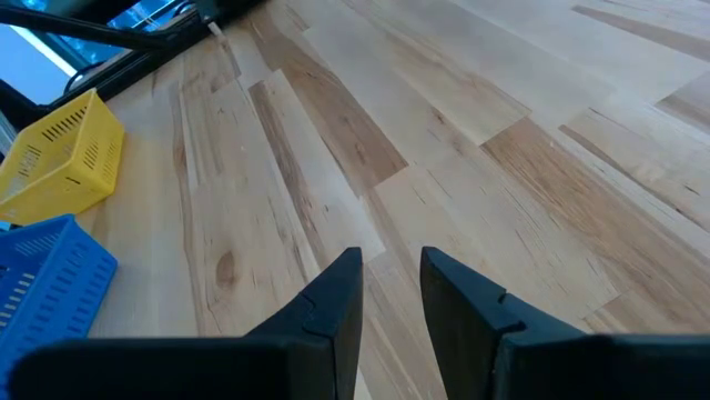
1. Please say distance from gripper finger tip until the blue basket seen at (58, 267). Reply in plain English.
The Euclidean distance from the gripper fingertips to the blue basket seen at (58, 267) is 27.9 cm.
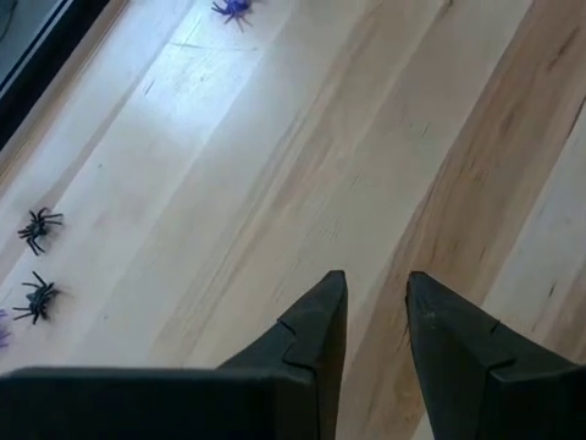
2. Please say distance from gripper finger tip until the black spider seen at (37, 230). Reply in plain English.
The Euclidean distance from the gripper fingertips to the black spider seen at (37, 230) is 26.4 cm.
